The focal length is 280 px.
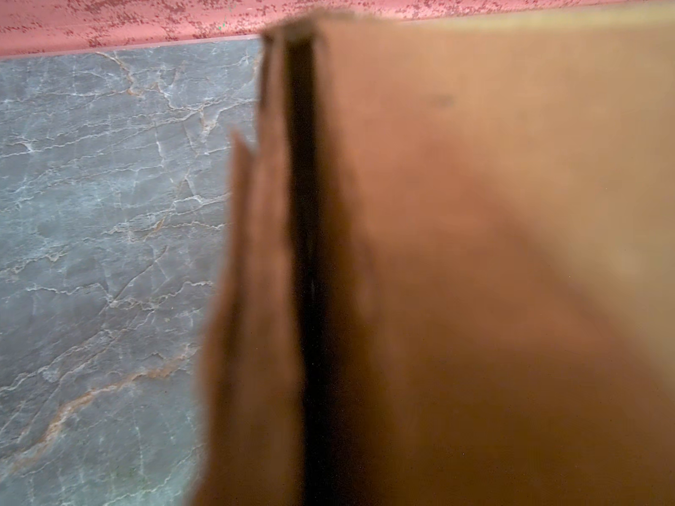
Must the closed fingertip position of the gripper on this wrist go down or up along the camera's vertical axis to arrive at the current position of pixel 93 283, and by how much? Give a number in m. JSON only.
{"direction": "up", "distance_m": 0.032}

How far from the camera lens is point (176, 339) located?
0.552 feet

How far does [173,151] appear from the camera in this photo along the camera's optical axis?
8.25 inches

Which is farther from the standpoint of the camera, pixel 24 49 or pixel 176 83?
pixel 24 49

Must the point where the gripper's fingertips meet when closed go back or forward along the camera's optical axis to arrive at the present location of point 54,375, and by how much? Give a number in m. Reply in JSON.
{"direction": "forward", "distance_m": 0.065}

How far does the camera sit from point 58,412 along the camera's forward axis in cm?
15.4

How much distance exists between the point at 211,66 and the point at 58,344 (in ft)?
0.730

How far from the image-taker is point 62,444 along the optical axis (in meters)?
0.149

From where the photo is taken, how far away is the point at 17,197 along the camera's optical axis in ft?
0.635

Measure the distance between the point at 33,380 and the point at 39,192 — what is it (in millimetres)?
124

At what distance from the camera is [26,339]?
0.164 meters

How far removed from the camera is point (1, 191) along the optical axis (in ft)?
0.638

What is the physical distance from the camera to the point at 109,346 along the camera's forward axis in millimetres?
165

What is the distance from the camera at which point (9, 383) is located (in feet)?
0.514

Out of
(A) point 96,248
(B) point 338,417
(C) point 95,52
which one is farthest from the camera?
(C) point 95,52

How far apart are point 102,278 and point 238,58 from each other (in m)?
0.195

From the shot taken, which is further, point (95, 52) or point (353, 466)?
point (95, 52)

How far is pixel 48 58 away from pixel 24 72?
0.072ft

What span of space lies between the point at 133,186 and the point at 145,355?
4.47 inches

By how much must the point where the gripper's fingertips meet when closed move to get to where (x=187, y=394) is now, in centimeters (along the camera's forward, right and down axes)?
(6.5, -8.0, 2.5)

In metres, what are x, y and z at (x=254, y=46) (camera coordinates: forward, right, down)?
(0.244, -0.073, -0.169)

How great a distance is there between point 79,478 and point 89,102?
0.250m

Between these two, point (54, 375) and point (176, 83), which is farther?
point (176, 83)

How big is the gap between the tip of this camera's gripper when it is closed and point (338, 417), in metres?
0.048

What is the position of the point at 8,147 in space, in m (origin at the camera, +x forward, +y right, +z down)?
(0.206, -0.256, -0.077)

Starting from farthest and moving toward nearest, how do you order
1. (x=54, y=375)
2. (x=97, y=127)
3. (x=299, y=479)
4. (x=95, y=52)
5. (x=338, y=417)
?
1. (x=95, y=52)
2. (x=97, y=127)
3. (x=54, y=375)
4. (x=338, y=417)
5. (x=299, y=479)

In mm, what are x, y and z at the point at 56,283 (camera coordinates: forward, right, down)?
(176, -184, 19)
